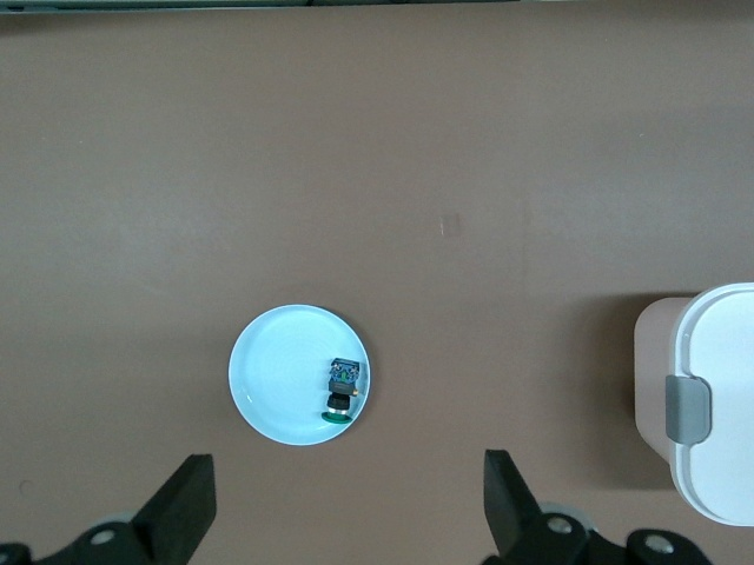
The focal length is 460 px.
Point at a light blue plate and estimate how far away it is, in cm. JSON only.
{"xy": [284, 353], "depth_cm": 60.2}
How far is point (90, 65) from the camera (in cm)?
60.3
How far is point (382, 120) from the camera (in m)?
0.585
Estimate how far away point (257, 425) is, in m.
0.594
